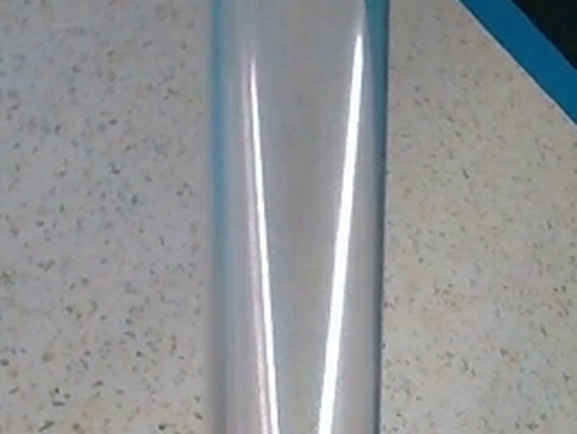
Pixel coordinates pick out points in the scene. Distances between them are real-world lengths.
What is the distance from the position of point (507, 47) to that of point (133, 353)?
37.7 cm

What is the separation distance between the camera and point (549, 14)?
0.586 m

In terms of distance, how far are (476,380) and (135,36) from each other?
0.661ft

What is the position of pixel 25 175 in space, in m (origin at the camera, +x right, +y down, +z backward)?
(-0.088, -0.014, -0.289)

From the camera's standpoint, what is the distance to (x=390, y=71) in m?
0.450

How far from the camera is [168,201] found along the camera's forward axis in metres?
0.319

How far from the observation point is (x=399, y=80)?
44.9cm

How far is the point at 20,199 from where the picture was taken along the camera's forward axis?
0.283 m

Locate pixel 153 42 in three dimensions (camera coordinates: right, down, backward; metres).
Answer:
(-0.056, -0.070, -0.359)

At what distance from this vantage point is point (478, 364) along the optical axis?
0.368 metres

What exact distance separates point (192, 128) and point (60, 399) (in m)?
0.132

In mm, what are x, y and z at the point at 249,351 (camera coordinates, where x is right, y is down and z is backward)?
(-3, 10, -61)

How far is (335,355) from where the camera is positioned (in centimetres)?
6.1

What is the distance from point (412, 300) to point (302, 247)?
1.019 ft

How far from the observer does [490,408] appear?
358mm

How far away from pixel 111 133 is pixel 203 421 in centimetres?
11.4

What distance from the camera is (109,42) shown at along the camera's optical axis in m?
0.345

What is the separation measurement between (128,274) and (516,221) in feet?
0.752
